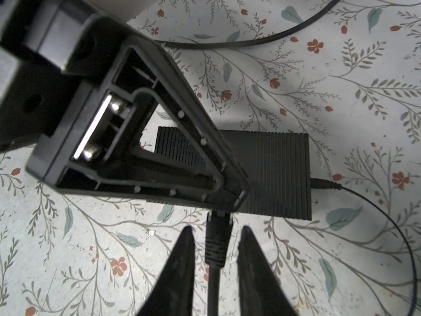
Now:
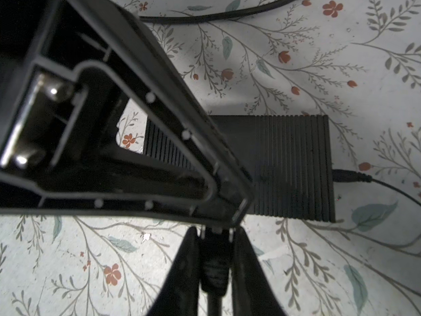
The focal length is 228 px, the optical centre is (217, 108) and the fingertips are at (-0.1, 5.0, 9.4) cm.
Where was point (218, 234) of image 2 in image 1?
[221, 217]
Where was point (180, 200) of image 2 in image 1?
[196, 189]
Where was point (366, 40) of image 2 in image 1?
[341, 73]
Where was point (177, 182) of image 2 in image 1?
[193, 176]
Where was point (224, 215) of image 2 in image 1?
[228, 202]
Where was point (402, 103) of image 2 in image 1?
[367, 126]
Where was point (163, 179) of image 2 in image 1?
[181, 174]
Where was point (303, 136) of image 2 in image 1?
[288, 149]
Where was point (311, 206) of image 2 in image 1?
[293, 207]
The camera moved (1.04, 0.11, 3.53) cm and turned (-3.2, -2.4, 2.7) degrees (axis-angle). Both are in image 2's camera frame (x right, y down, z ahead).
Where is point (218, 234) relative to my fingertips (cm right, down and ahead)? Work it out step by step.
Same point in image 1: (221, 217)
Lens distortion: small
Corrected for the turn = (221, 217) rotated by (3.2, 2.4, -2.7) degrees = (235, 201)
Parallax in y = 201 - 234 = -33 px
Pixels from centre = 201 - 108 = 93 px
Depth = (focal length * move down - pixels from centre * move ahead) / parallax = (228 * 0.11 - 93 * 3.53) / (-33) = (25.08 - 328.29) / (-33) = -303.21 / (-33) = 9.2 cm
Right of the camera ≈ 0.1 cm
Down from the camera ≈ 4.7 cm
From the fingertips = (right, down, depth) - fingertips = (0.1, 4.7, 9.2) - (-0.1, 5.0, 9.4) = (0.2, -0.3, -0.2) cm
If I closed now, would that point be between the fingertips? yes
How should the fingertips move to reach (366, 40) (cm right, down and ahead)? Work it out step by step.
Same point in image 1: (341, 73)
Lens distortion: small
Corrected for the turn = (341, 73) rotated by (3.2, 2.4, -2.7) degrees = (353, 53)
Parallax in x = 353 - 366 = -13 px
Pixels from centre = 353 - 217 = 136 px
Depth = (focal length * move right - pixels from centre * move ahead) / parallax = (228 * 1.04 - 136 * 3.53) / (-13) = (237.12 - 480.08) / (-13) = -242.96 / (-13) = 18.7 cm
Right of the camera ≈ 12.3 cm
Down from the camera ≈ -5.3 cm
From the fingertips = (right, down, depth) - fingertips = (12.3, -5.3, 18.7) - (-0.1, 5.0, 9.4) = (12.4, -10.3, 9.3) cm
If I closed now, would that point be between the fingertips? no
